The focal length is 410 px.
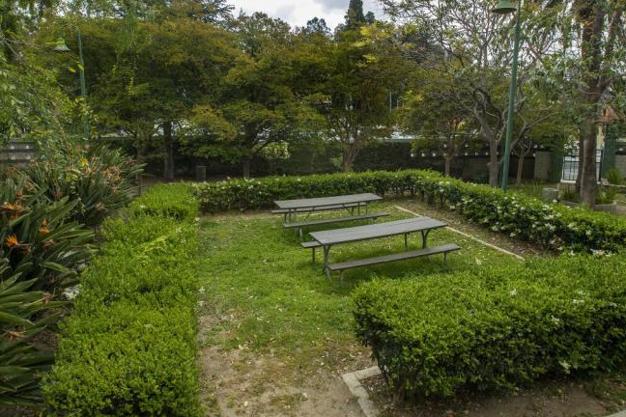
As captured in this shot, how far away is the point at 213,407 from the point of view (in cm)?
301

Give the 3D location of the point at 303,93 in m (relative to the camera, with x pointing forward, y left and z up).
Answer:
(12.55, 0.28, 3.59)

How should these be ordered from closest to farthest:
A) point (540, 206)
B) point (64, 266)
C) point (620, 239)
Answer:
point (64, 266) < point (620, 239) < point (540, 206)

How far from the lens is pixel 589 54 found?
812 centimetres

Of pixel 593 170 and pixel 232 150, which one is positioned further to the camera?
pixel 232 150

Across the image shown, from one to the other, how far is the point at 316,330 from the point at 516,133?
38.2 ft

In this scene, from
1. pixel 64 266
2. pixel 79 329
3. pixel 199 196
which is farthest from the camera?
pixel 199 196

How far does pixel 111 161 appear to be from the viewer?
23.4 feet

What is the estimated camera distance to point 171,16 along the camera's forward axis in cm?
1192

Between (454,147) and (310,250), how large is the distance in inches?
426

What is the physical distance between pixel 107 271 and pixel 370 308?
212 centimetres

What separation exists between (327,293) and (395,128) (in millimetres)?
10466

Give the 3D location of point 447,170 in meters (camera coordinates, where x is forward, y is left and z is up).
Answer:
(15.19, -4.97, 1.44)

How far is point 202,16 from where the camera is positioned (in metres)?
14.4

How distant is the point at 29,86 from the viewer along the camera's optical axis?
323cm

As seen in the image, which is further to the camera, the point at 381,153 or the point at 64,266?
the point at 381,153

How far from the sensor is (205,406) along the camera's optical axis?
9.85ft

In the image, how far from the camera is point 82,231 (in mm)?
3909

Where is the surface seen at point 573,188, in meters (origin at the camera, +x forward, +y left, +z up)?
(12.19, -7.69, 0.62)

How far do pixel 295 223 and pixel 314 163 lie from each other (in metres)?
8.58

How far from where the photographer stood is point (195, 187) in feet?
28.6

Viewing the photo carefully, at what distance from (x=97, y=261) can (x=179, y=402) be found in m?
1.93

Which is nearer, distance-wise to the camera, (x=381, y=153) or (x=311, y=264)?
(x=311, y=264)
